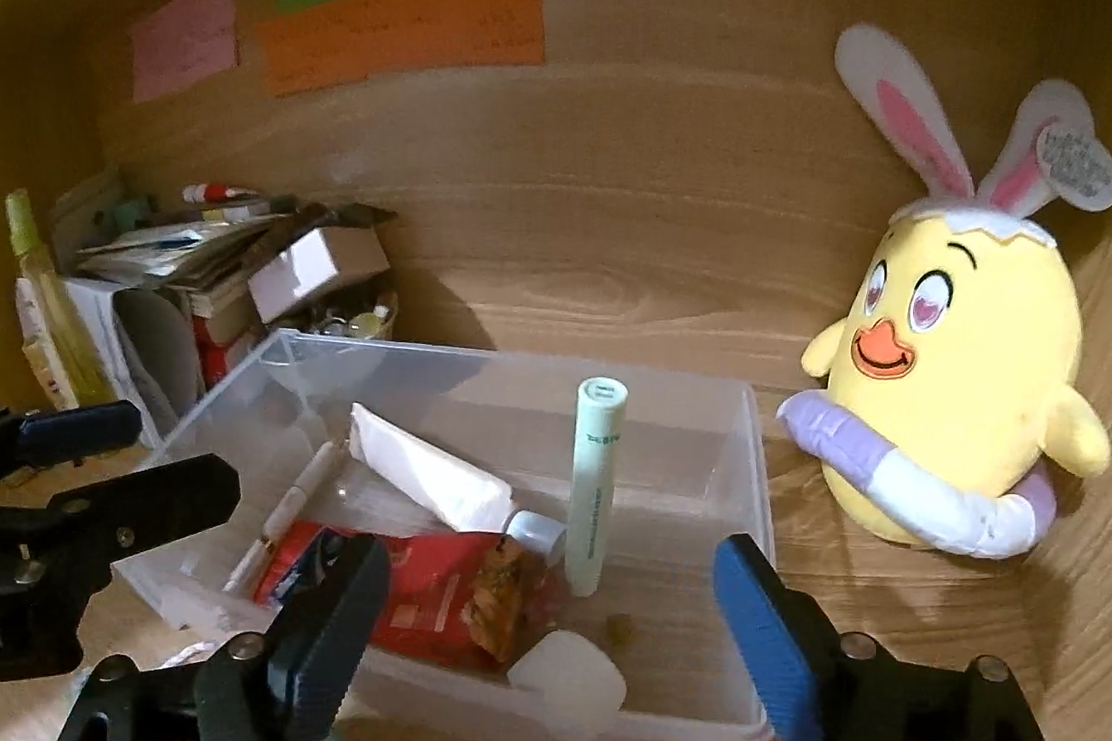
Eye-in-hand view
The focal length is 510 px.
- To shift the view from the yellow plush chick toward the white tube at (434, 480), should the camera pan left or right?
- left
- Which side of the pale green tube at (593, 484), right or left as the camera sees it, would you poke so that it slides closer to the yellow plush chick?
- left
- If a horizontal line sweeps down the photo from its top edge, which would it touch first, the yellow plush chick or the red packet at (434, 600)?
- the yellow plush chick
